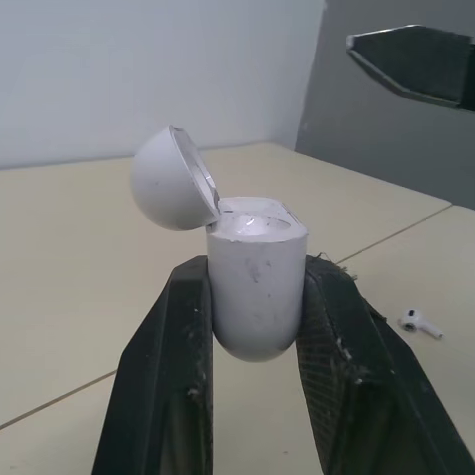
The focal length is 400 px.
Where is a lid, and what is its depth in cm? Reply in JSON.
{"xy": [174, 192], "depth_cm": 7.0}
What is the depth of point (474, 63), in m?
0.140
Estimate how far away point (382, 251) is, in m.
0.425
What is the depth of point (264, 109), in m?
0.823
